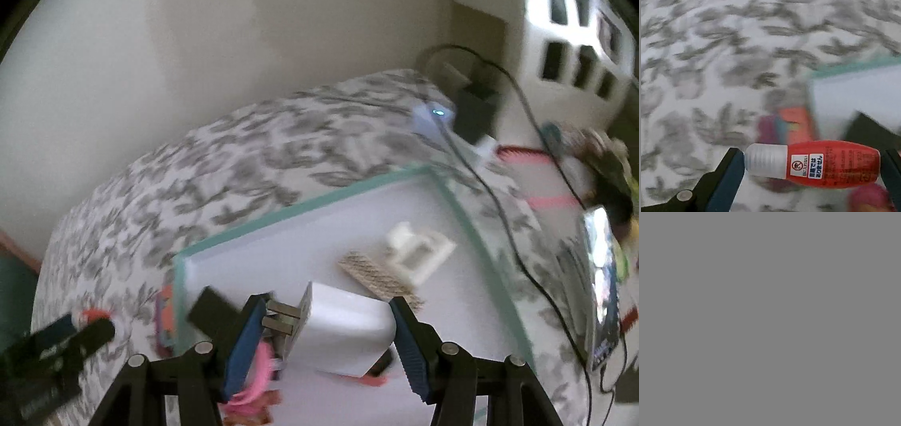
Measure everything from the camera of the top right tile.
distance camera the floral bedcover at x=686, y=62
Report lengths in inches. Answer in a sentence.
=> Looking through the camera, the floral bedcover at x=686, y=62 is about 11.8in away.
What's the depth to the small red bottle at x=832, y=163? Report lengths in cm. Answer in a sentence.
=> The camera sees the small red bottle at x=832, y=163 at a depth of 10.4cm.
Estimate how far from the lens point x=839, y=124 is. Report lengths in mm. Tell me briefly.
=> The z-distance from the camera to point x=839, y=124 is 230mm.
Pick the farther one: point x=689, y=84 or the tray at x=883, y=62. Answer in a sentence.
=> Checking point x=689, y=84 against the tray at x=883, y=62, the farther from the camera turns out to be point x=689, y=84.
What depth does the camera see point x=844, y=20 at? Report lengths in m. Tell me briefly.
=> Point x=844, y=20 sits 0.289m from the camera.
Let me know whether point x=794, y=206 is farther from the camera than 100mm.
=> yes
